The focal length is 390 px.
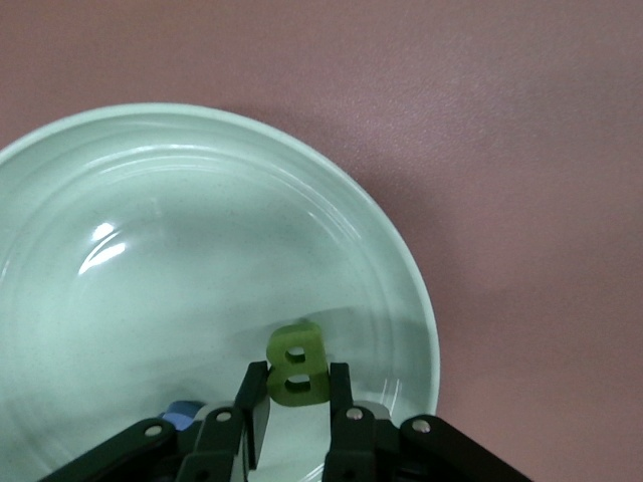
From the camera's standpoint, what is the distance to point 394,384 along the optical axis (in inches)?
5.99

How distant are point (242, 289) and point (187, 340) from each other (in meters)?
0.033

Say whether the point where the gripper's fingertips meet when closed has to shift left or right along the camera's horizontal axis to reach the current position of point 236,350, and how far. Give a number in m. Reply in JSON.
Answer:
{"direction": "left", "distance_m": 0.026}

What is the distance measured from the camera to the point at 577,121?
0.149 m

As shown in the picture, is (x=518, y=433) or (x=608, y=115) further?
(x=518, y=433)

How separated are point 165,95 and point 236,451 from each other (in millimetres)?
129

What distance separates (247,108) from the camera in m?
0.151

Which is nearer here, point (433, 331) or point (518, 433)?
point (433, 331)

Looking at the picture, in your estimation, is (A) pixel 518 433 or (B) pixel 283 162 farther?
(A) pixel 518 433

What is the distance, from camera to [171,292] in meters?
0.160

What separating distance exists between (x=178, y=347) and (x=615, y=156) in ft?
0.633

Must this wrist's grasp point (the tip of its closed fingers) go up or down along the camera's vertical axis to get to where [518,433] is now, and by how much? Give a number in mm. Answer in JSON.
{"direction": "down", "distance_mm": 25}

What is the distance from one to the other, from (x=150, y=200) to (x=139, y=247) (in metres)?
0.020

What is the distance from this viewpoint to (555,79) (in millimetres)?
147

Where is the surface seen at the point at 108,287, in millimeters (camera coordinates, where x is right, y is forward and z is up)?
(-89, 160, -19)

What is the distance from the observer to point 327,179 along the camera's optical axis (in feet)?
0.434

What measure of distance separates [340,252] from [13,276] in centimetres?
13.3

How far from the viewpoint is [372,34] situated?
0.146m

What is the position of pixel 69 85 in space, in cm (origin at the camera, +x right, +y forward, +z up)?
(-9.9, 15.1, 6.2)

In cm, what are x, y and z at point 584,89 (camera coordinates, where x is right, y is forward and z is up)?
(10.0, 14.7, 5.9)

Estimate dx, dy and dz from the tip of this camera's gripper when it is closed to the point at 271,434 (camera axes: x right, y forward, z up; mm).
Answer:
(-12, 5, -24)

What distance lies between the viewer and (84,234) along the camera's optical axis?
155mm

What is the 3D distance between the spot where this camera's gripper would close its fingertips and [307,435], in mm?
25

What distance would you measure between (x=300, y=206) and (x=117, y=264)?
80mm

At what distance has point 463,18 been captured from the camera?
14.4cm
